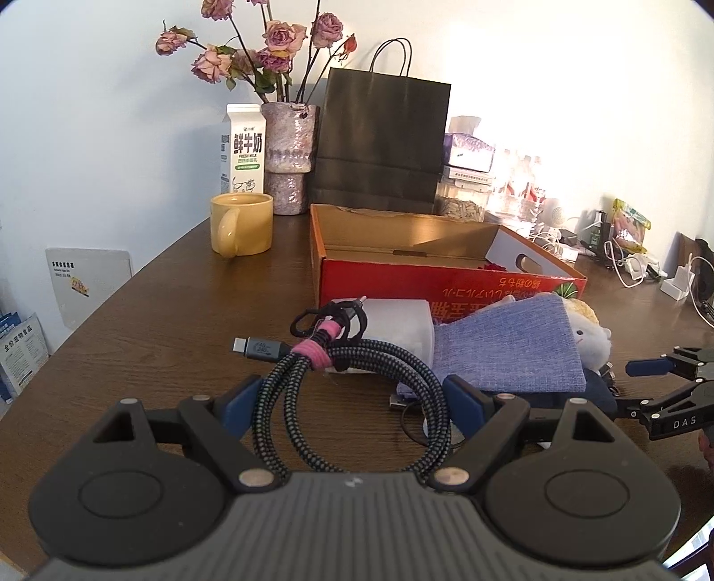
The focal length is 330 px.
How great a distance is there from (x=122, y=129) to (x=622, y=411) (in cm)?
113.3

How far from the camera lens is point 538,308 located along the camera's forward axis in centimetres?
25.0

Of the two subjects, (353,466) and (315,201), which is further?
(315,201)

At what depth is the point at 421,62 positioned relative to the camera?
2.052 ft

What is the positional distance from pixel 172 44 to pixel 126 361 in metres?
0.605

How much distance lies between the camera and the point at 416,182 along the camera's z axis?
25.77 inches

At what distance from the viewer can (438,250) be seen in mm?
544

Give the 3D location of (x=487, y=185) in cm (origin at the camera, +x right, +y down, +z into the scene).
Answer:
(27.4, -23.3, 62.0)

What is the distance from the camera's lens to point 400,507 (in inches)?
1.99

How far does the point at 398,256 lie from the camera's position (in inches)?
20.66

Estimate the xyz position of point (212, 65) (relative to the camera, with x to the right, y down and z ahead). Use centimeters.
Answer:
(-24.7, -40.2, 43.2)

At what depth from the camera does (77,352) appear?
0.746ft

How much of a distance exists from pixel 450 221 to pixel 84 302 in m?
1.165

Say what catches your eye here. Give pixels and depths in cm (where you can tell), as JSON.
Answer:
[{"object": "yellow mug", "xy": [243, 224], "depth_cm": 43.6}, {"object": "purple pouch", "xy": [509, 347], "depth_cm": 24.5}, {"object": "coiled braided cable", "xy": [353, 402]}, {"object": "red cardboard box", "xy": [446, 282], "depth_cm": 30.7}]

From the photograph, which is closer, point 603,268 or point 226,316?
point 226,316

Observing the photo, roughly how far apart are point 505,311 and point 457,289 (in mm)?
58

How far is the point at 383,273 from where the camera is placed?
0.960 feet

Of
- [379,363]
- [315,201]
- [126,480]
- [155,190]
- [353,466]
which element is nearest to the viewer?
[126,480]
